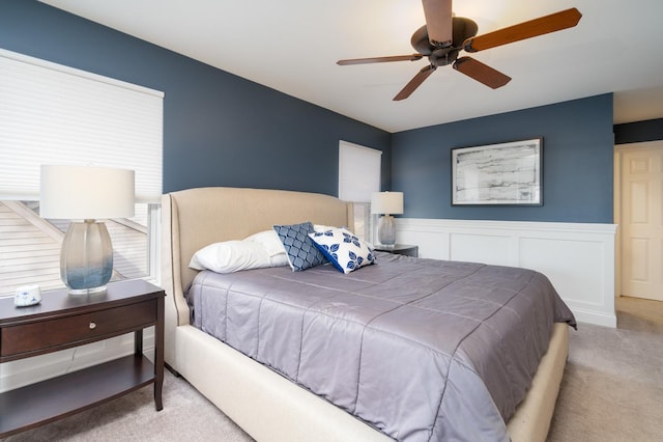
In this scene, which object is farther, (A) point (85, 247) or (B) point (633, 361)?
(B) point (633, 361)

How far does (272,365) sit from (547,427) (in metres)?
1.31

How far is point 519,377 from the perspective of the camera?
4.15ft

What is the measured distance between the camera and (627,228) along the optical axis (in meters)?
4.47

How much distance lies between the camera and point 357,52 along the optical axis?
8.21ft

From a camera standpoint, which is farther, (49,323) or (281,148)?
(281,148)

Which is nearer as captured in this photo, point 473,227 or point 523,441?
point 523,441

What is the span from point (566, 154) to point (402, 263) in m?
2.55

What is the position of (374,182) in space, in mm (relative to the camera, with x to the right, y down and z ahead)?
(664, -600, 4777)

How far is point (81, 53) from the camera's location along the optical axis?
6.85 ft

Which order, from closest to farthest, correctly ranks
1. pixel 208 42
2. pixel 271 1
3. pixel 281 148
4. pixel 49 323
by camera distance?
pixel 49 323, pixel 271 1, pixel 208 42, pixel 281 148

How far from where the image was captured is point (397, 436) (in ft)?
3.48

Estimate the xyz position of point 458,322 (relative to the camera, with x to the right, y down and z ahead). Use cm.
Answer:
(51, 41, 124)

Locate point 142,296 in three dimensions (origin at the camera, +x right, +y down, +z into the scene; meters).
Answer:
(-1.08, 0.43, 1.77)

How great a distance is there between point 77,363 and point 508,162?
4.70 metres

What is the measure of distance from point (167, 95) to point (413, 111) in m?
2.85

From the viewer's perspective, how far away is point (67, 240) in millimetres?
1689

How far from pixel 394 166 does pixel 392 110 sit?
4.14 ft

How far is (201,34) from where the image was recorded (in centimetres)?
229

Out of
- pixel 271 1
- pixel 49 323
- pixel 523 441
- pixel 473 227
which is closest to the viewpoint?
pixel 523 441

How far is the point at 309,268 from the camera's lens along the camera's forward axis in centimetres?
241

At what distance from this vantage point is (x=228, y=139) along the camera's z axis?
292 centimetres

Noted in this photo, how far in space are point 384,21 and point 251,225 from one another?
6.26 feet
